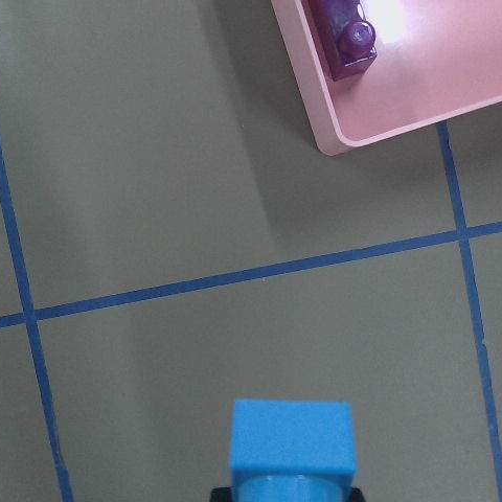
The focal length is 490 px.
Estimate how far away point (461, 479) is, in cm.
46.0
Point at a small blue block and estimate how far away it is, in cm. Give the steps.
Pixel: (280, 438)
Opposite edges: (231, 449), (355, 449)
Size in the image = 355 - 231 = 124 px
Physical size ≈ 3.5 cm
Depth = focal length · physical size / size in the image = 490 · 3.5 / 124 = 13.8 cm
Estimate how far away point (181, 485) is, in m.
0.445
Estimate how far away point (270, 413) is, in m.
0.146
